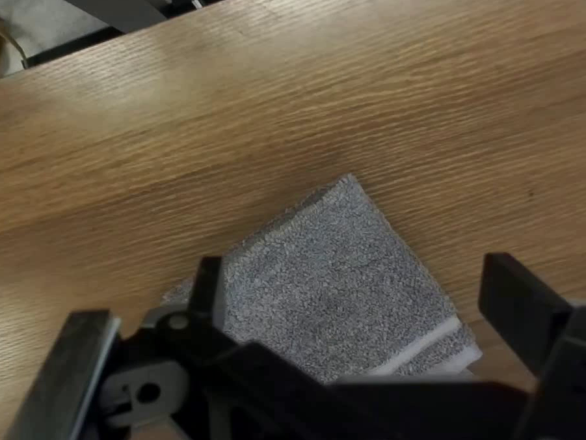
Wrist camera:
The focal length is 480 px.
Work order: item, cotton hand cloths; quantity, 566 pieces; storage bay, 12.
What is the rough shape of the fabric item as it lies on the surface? Roughly rectangular
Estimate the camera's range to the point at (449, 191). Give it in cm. 35.9
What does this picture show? A gray cloth with a white stripe lies on a brown wood-grain surface, with the dark parts of a gripper in the foreground.
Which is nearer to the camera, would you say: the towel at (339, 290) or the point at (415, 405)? point at (415, 405)
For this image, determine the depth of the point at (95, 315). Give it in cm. 11.0
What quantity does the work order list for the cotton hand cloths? The work order lists 566 pieces.
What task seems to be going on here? Handling or folding a cloth
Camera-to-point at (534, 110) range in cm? 34.9
